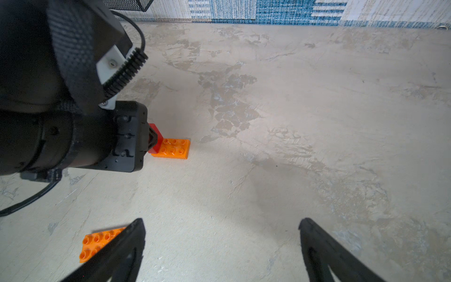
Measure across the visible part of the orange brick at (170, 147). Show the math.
True size ≈ 3.2 cm
Opposite edges: (170, 157), (171, 138)
Apparent size = √((171 − 170)² + (157 − 138)²) = 19 px
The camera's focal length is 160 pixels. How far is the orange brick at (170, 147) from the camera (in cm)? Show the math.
Depth = focal length × true size / apparent size = 160 × 3.2 / 19 = 26.9 cm
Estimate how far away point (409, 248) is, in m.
0.186
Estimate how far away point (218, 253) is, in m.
0.208
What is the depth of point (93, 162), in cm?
15.0
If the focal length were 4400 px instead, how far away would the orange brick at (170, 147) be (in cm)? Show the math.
Depth = focal length × true size / apparent size = 4400 × 3.2 / 19 = 741.1 cm
